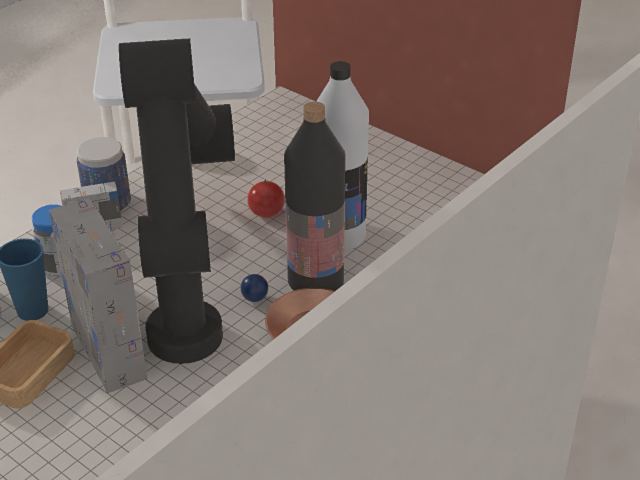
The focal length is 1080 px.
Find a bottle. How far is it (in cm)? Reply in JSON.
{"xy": [315, 204], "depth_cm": 153.9}
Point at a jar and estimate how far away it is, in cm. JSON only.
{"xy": [104, 166], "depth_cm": 175.8}
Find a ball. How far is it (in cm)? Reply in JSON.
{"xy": [254, 287], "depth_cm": 161.2}
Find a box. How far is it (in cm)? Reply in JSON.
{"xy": [99, 294], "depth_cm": 138.6}
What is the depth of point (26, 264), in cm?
153.6
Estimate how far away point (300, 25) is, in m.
2.036
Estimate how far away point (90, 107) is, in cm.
357.1
